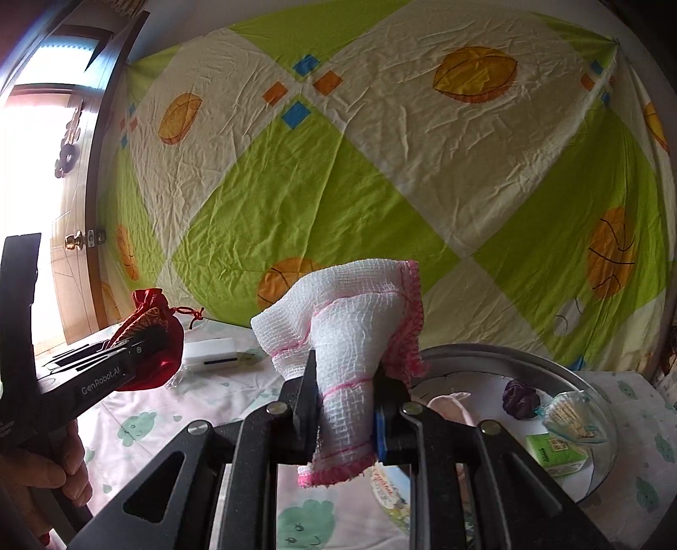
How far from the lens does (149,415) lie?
224 mm

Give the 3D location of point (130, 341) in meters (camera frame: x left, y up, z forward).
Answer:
(0.156, -0.037, 0.142)

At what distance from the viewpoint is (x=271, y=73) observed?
31.3 cm

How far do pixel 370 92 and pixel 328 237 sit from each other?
228 millimetres

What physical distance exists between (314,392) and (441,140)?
0.343 m

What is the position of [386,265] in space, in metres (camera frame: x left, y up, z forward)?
(-0.023, 0.013, 0.130)

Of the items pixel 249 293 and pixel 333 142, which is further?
pixel 249 293

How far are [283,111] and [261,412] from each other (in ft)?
1.354

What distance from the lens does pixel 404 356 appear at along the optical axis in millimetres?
114

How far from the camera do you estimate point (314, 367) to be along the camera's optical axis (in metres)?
0.100

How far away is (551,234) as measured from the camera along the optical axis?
295 mm

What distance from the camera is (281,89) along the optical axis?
318 millimetres

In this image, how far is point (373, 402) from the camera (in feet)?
0.271

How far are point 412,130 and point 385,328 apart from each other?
0.310 m

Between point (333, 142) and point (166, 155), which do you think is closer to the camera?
point (333, 142)

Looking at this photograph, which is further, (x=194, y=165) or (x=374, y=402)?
(x=194, y=165)

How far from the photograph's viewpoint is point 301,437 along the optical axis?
0.069 metres
